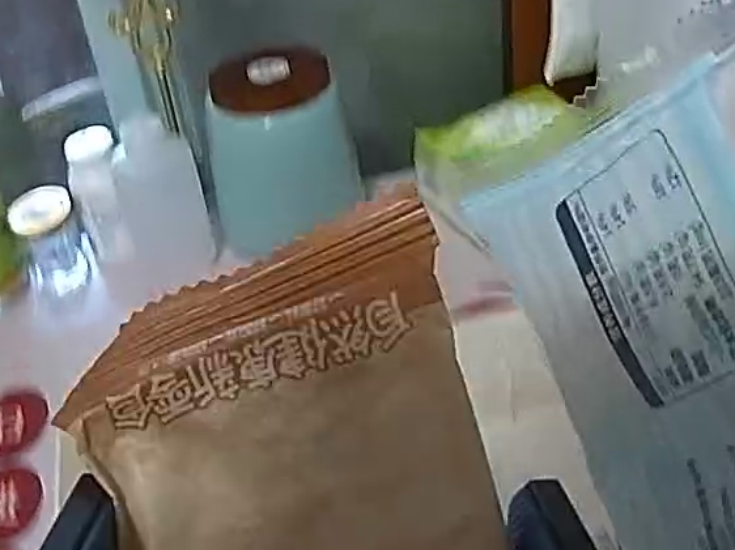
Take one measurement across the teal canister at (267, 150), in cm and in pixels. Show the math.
Real size ≈ 10.2 cm
Opposite edges: (211, 165), (348, 131)
Size in the image = √((348 − 211)² + (165 − 131)²) = 141 px
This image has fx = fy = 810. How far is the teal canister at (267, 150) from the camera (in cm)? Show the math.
Distance = focal length × real size / size in the image = 810 × 10.2 / 141 = 58.6 cm
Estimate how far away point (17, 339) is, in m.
0.592
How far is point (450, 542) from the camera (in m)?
0.107
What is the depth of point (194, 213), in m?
0.601
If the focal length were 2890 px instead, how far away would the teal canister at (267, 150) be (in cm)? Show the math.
Distance = focal length × real size / size in the image = 2890 × 10.2 / 141 = 209.1 cm
